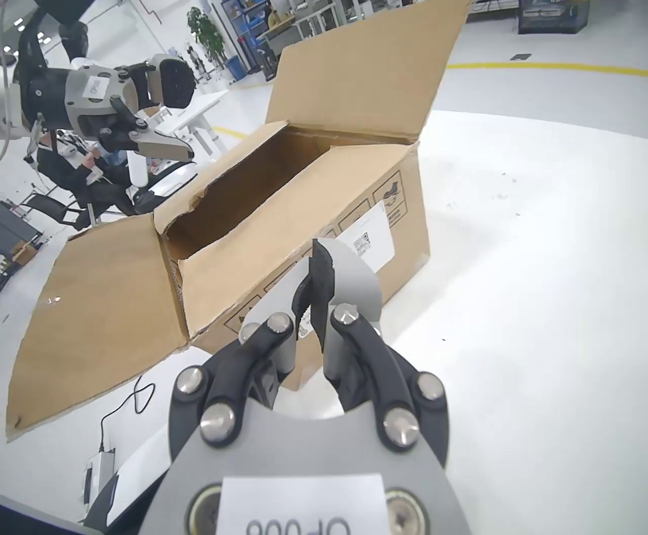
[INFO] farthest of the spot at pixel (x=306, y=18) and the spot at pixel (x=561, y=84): spot at pixel (x=306, y=18)
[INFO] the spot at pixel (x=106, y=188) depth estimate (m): 1.99
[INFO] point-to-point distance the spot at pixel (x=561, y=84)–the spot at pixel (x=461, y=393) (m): 2.12
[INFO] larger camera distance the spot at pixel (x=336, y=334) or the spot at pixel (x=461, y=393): spot at pixel (x=461, y=393)
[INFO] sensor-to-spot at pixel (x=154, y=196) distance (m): 1.95
